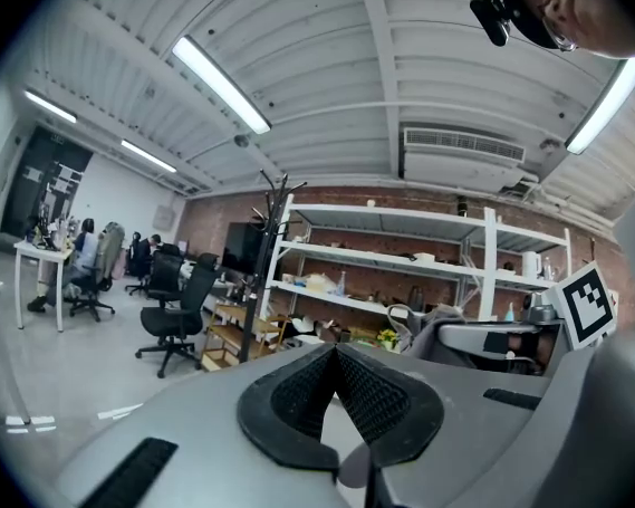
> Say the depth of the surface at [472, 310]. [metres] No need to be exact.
approximately 1.3 metres
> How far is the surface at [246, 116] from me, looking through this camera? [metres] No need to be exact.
approximately 1.3 metres
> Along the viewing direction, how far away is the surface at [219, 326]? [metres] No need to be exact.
approximately 1.5 metres
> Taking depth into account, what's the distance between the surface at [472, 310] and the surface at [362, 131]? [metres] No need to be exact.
approximately 2.4 metres
